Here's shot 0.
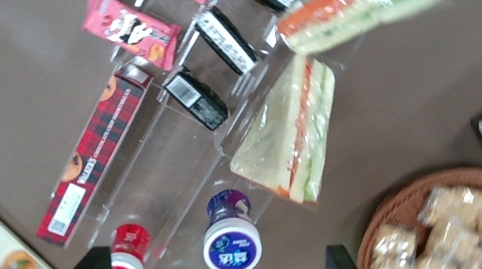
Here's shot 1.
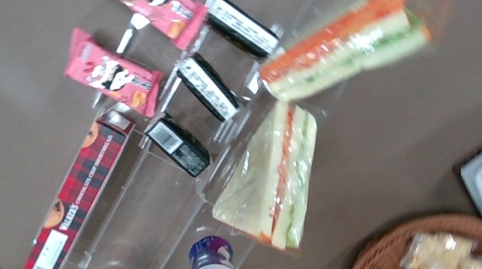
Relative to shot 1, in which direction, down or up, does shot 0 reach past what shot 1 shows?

down

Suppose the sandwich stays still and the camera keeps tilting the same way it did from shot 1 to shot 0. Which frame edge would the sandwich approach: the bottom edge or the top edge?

the top edge

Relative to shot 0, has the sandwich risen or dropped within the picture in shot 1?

dropped

